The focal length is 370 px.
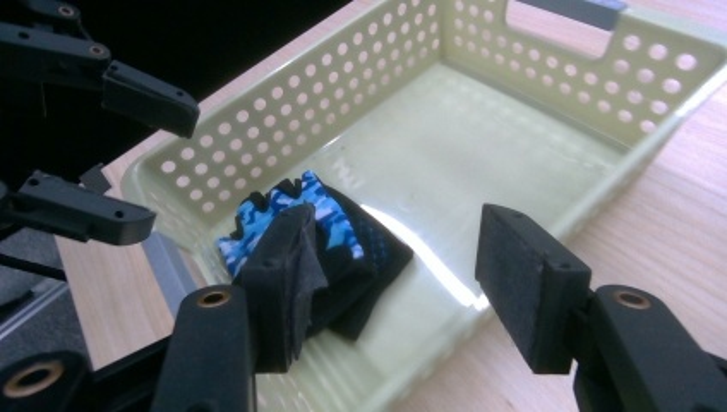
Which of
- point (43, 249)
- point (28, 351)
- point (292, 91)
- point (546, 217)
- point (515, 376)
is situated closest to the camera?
point (515, 376)

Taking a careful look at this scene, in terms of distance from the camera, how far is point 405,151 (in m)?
0.302

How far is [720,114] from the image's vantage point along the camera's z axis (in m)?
0.255

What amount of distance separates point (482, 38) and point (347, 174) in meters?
0.159

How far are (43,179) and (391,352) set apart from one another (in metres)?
0.185

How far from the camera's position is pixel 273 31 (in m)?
0.719

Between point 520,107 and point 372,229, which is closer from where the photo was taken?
point 372,229

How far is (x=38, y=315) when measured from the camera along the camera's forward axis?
113.6 cm

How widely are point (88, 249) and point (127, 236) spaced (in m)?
0.237

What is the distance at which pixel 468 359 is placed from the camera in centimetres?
20.9

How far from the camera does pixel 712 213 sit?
221 millimetres

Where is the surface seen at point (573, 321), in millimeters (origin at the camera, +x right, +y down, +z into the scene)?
(40, 22, 71)

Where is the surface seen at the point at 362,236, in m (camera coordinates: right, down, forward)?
(0.000, 0.019, 0.240)

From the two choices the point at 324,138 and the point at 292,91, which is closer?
the point at 292,91

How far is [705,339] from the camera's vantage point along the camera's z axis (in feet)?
0.622

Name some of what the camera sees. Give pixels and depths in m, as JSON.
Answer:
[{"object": "basket", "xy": [549, 95], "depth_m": 0.286}, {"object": "glove", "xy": [343, 232], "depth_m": 0.238}]

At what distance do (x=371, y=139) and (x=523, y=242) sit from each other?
0.247m

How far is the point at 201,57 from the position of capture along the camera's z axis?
2.198 feet
